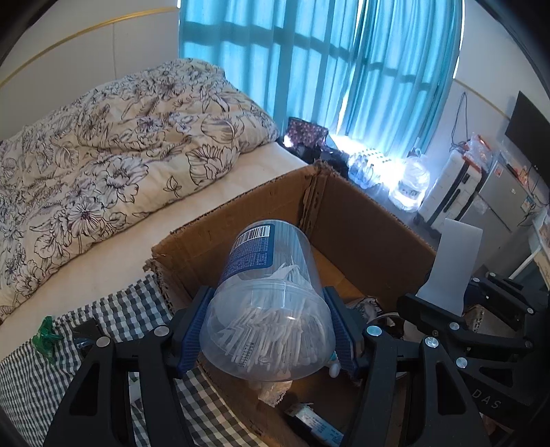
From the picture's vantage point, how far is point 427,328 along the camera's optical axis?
8.8 cm

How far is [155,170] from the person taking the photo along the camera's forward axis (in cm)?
35.1

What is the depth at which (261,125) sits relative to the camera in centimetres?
46.2

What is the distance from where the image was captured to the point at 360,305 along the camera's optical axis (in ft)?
0.772

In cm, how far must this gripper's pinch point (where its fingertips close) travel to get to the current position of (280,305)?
6.1

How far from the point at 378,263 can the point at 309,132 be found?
1685 millimetres

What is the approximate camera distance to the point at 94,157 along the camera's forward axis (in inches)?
14.45

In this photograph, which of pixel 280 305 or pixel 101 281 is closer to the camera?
pixel 280 305

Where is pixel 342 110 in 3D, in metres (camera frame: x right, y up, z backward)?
(0.760, 1.262, -1.759)

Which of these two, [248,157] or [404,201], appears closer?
[248,157]

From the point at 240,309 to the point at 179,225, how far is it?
335 millimetres

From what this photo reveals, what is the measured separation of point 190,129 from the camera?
0.386 meters

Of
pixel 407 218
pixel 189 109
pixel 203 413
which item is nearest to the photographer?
pixel 203 413

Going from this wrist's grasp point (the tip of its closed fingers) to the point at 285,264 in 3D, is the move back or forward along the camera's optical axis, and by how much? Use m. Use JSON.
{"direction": "back", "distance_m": 0.040}

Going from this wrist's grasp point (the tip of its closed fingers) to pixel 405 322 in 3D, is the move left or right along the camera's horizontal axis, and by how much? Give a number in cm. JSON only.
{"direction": "right", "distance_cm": 9.7}

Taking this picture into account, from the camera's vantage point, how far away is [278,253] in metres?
0.097

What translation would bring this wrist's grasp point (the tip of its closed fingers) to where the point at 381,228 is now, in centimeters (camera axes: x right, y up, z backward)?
(13.1, 4.3, -8.7)

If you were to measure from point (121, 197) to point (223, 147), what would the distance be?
8.78 inches

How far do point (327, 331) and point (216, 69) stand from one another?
0.825 m

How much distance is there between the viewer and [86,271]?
29.1 centimetres

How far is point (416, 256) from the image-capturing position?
19.2cm

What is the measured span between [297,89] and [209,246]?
5.669 ft

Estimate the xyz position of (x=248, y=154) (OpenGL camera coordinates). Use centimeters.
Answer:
(-4.8, 20.6, -51.1)

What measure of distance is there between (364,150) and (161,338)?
1819 millimetres

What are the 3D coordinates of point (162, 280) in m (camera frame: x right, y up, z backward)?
(-0.081, -0.034, -0.149)

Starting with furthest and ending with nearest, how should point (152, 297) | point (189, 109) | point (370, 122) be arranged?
1. point (370, 122)
2. point (189, 109)
3. point (152, 297)

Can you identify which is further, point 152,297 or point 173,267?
point 152,297
